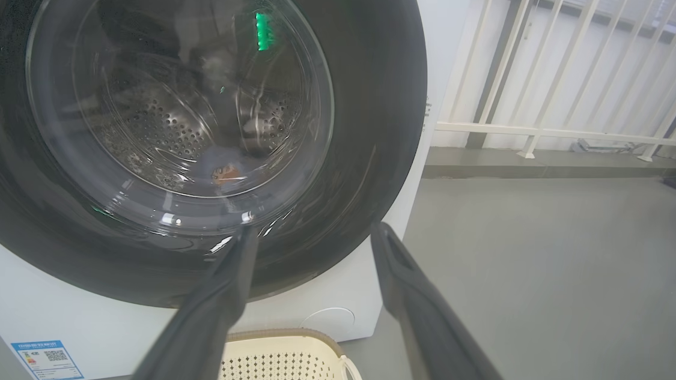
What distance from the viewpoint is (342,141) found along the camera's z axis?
0.325 m

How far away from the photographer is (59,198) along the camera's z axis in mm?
262

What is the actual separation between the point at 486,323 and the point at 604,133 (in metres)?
1.098

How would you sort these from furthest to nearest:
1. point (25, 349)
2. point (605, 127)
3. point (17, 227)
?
1. point (605, 127)
2. point (25, 349)
3. point (17, 227)

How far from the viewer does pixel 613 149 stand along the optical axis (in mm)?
1266

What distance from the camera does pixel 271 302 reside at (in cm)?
46.0

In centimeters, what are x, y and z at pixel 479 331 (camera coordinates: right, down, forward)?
(29.4, 29.5, 63.2)

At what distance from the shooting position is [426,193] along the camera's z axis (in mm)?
1146

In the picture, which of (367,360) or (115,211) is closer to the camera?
(115,211)

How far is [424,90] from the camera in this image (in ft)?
0.951

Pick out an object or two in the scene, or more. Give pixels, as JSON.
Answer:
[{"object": "steel drum", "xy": [165, 125]}]

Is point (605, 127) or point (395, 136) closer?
point (395, 136)

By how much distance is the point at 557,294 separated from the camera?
0.762 metres

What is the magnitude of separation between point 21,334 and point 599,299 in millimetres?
1147

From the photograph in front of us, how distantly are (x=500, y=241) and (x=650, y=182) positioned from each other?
3.097ft

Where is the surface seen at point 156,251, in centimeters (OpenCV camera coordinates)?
(-20.4, 7.0, 32.0)

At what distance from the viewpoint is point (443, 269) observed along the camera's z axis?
793 mm

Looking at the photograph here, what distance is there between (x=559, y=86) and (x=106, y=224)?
1378 millimetres
